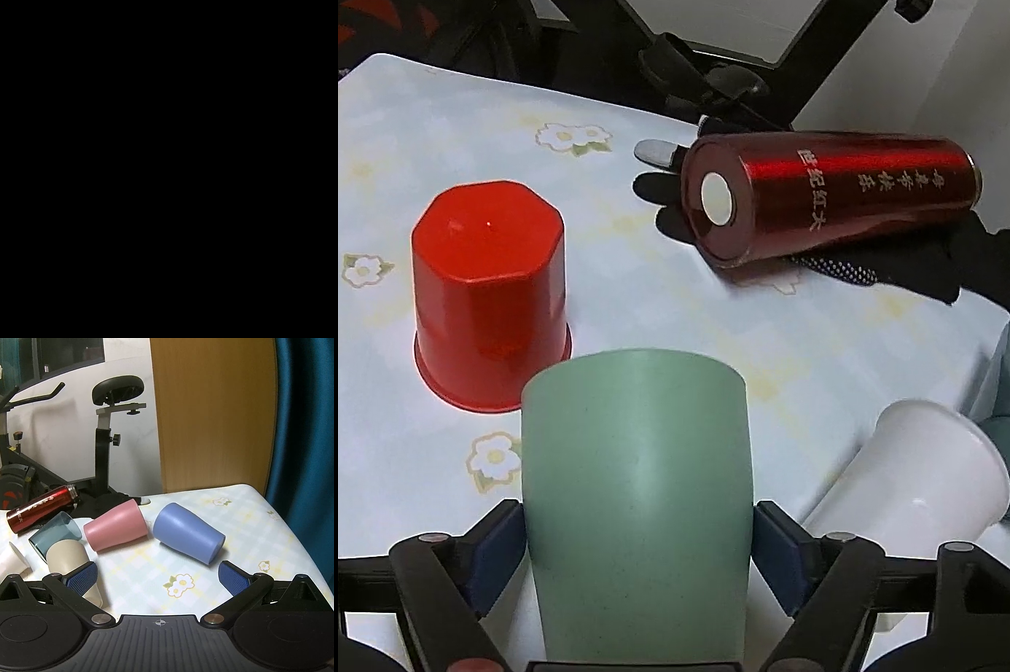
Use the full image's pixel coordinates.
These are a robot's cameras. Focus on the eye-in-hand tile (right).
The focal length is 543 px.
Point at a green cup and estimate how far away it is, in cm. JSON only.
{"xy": [638, 510], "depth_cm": 11.8}
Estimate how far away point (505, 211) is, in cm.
15.9
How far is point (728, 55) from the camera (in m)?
0.589
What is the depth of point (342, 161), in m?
0.249
